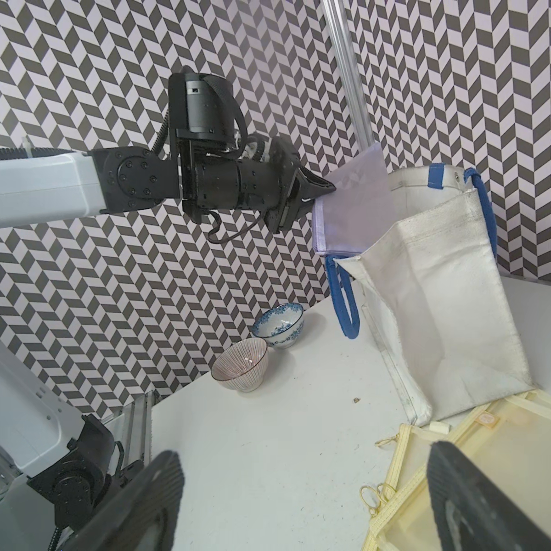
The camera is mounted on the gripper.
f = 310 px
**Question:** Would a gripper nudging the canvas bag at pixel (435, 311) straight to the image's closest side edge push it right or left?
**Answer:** right

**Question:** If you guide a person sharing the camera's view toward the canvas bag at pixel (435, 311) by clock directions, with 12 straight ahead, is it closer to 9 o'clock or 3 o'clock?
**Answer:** 3 o'clock

